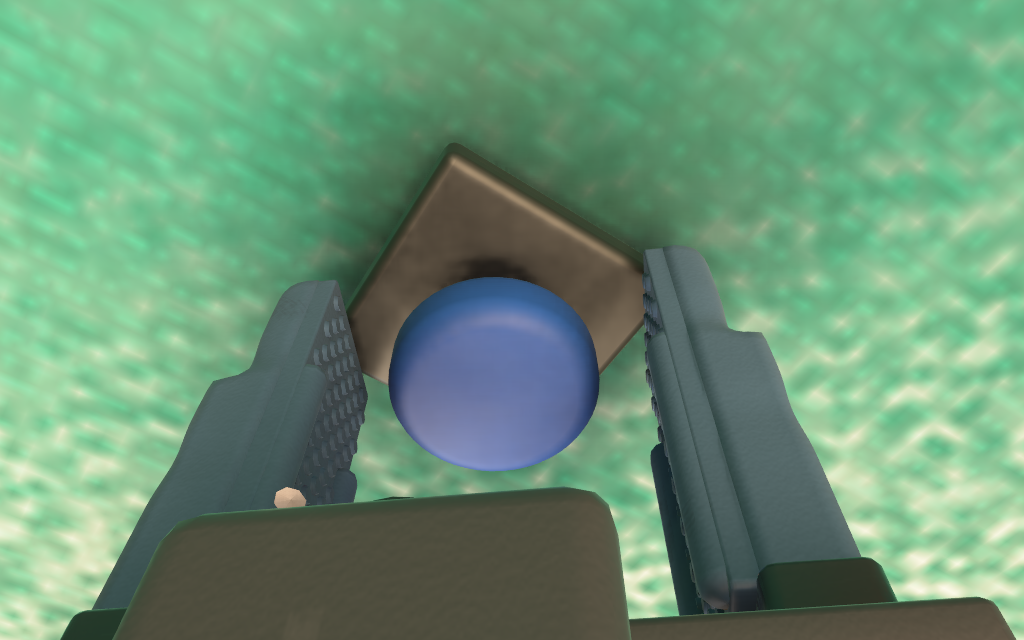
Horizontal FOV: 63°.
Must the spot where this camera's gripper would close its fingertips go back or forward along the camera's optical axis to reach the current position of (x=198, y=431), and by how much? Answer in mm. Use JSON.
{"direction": "back", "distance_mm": 41}

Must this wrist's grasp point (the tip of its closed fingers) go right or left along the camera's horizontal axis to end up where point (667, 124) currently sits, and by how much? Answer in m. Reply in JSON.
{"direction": "right", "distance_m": 0.031}

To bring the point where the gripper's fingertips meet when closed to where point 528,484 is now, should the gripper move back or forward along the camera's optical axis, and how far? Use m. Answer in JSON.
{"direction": "forward", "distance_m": 0.042}

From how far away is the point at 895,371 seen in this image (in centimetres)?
18.3

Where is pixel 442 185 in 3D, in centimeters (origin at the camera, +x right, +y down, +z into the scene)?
(-1.2, -2.3, 14.4)

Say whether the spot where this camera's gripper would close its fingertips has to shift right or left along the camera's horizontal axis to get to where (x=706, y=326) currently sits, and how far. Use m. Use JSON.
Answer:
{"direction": "right", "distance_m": 0.032}

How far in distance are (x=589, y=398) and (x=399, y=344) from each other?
0.033 metres

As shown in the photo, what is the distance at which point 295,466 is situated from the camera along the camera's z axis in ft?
0.372

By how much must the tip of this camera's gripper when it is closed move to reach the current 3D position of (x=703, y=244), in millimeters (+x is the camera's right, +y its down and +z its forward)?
(41, -16, 8)

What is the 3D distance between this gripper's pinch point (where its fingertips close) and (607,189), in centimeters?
3.4

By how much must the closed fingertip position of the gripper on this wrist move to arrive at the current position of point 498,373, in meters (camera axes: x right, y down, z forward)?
(0.001, 0.007, -0.023)

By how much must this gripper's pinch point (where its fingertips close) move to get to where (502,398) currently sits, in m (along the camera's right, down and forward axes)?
(0.001, 0.012, -0.020)

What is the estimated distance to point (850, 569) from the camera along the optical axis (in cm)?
8.3

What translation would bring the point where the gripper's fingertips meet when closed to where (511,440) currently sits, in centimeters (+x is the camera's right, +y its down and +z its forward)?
(0.3, 2.0, -1.5)

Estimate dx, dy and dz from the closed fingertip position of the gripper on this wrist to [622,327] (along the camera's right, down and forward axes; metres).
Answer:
(0.024, 0.000, 0.001)

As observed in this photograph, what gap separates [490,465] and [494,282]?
1.32 inches

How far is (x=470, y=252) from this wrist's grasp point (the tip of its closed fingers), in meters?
0.016

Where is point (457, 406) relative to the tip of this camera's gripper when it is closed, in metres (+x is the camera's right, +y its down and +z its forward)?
(-0.006, 0.013, -0.019)

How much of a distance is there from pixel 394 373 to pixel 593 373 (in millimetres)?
33

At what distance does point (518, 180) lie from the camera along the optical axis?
5.88 inches
